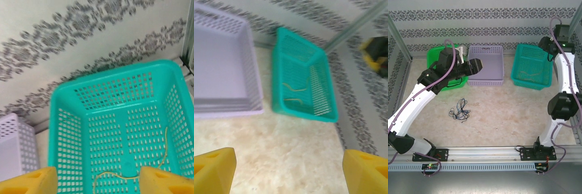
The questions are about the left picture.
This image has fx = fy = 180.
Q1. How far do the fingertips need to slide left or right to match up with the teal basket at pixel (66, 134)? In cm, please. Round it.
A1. 7 cm to the left

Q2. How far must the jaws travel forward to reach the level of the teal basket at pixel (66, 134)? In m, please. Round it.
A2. 0.24 m

